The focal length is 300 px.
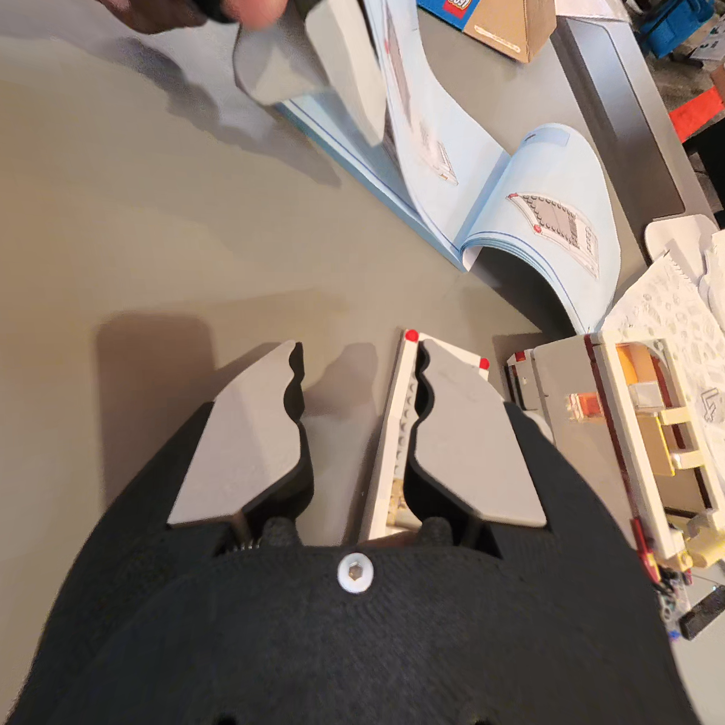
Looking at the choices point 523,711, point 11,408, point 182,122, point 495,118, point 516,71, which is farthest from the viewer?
point 516,71

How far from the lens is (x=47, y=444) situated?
0.126m

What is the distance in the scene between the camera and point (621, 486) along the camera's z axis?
6.14 inches

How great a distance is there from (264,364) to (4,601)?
0.132 m

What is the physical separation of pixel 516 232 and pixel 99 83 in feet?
0.809

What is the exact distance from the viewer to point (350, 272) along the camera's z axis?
19.2 cm

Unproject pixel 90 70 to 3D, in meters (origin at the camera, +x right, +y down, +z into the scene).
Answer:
(-0.143, -0.154, 0.160)

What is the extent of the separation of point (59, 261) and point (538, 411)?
27.1 cm

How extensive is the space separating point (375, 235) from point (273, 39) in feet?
0.335

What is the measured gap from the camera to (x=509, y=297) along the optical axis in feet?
0.777

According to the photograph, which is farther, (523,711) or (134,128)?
(134,128)

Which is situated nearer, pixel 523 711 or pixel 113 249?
pixel 523 711

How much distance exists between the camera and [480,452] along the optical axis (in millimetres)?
75

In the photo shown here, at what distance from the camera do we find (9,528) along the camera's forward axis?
0.386 ft

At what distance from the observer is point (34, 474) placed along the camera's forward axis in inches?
4.85

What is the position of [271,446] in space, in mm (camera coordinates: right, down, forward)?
(-23, 21, 77)

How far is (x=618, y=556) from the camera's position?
0.056 m
